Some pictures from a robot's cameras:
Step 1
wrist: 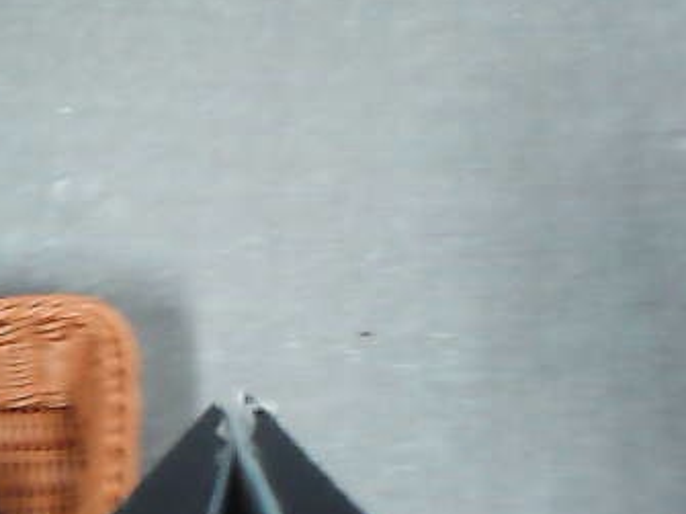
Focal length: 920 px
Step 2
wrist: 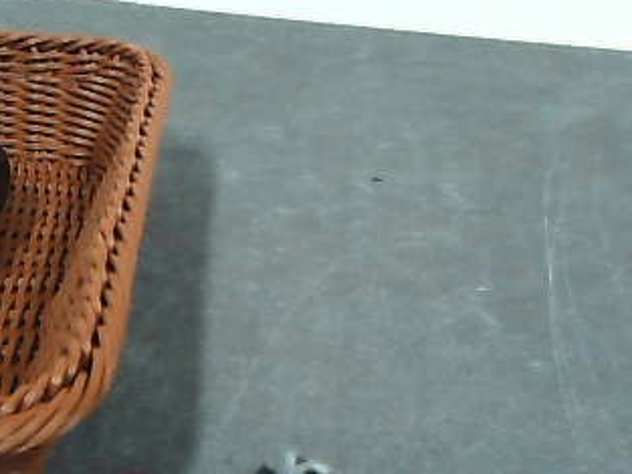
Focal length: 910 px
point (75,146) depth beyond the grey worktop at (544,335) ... 71 millimetres
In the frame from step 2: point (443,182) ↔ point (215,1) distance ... 302 millimetres
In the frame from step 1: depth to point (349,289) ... 487 millimetres
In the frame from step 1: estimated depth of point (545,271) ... 501 millimetres
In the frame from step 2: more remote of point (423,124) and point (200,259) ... point (423,124)
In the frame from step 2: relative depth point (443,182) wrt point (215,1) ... -216 millimetres
